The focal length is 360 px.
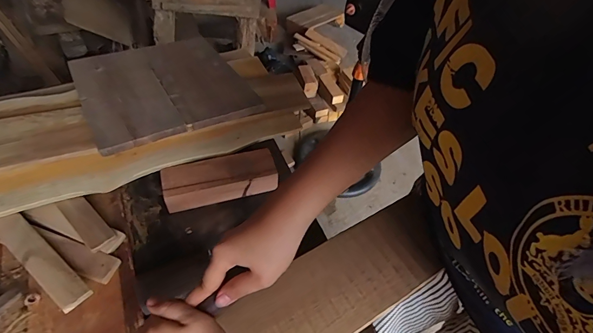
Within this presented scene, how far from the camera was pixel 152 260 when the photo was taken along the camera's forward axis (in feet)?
1.687

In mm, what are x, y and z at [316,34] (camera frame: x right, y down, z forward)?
(131, -850, 2310)

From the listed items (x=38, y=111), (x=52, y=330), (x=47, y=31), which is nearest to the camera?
(x=52, y=330)

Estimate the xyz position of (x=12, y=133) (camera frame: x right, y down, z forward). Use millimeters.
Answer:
(-432, -50, 545)

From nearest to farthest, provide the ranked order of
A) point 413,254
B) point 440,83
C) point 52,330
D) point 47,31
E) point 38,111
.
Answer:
1. point 440,83
2. point 52,330
3. point 413,254
4. point 38,111
5. point 47,31

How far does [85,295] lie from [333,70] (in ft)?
5.791

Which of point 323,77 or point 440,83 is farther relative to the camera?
point 323,77

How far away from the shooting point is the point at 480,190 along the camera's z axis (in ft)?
0.756

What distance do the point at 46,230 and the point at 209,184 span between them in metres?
0.229

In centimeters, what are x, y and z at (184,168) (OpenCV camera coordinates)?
(-18.1, 0.3, 57.8)

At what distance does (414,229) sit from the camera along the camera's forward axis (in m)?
0.556

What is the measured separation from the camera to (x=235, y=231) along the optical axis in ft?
1.225

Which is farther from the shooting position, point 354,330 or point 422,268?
point 422,268

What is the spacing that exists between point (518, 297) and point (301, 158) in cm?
149.5

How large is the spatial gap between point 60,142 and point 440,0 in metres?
0.558

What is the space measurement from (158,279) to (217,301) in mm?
161

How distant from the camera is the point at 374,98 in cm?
39.6

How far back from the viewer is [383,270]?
50.7 cm

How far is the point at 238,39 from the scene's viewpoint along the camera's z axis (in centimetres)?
179.1

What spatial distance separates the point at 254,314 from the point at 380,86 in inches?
12.59

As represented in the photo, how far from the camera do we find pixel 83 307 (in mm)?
450

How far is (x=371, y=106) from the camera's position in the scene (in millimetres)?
392
